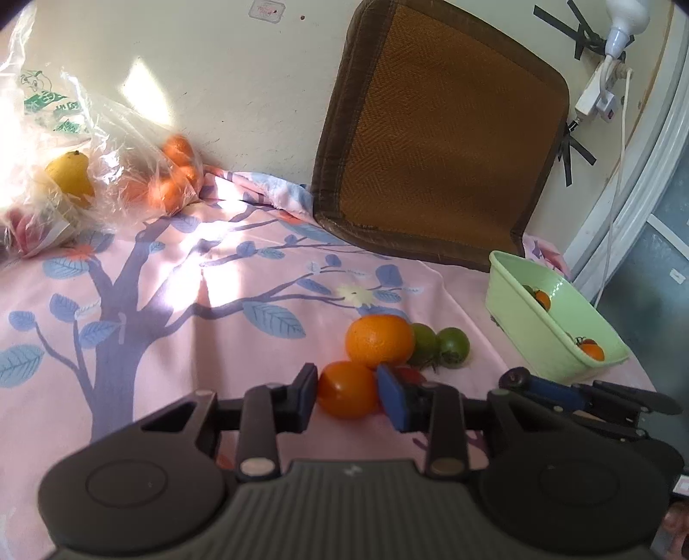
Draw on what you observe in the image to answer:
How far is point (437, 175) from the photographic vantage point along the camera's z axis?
0.395 meters

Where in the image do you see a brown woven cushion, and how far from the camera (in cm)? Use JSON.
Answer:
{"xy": [439, 134], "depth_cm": 35.9}

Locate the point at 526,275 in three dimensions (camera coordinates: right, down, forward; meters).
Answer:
(0.219, -0.027, 0.361)

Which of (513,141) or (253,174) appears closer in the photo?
(253,174)

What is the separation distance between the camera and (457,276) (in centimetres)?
35.8

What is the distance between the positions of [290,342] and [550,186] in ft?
1.855

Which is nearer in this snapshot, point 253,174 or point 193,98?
point 193,98

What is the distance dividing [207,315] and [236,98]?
24.8 centimetres

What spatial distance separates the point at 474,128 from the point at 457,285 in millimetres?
218

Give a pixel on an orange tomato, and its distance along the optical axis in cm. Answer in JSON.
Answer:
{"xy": [348, 390], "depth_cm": 14.2}

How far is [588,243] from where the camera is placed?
0.594 metres

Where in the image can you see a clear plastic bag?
(65, 172)

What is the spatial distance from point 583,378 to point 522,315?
96mm

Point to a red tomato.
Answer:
(409,374)

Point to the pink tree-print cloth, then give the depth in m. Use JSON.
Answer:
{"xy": [172, 302], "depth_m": 0.171}

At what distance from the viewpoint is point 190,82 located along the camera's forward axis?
0.811ft

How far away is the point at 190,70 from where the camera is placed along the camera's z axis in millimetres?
238

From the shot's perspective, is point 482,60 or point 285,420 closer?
point 285,420

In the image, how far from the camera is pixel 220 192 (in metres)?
0.314

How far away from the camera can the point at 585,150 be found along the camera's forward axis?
45.3cm

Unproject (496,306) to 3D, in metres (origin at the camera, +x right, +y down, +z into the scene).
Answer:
(0.149, 0.010, 0.309)

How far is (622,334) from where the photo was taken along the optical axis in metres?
0.536
